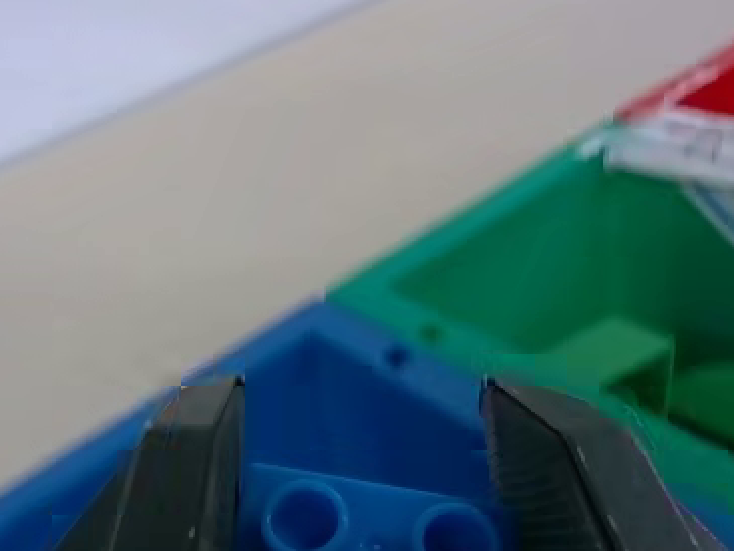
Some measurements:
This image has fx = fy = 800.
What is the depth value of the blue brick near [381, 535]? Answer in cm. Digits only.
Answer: 8.3
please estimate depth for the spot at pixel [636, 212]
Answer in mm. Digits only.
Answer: 249
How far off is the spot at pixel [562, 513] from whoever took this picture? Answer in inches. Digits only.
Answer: 2.8
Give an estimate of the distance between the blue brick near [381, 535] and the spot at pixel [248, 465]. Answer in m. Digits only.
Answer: 0.017
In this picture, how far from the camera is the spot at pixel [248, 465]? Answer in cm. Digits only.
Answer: 8.6
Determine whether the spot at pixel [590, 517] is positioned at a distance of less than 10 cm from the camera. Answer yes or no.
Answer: Yes.
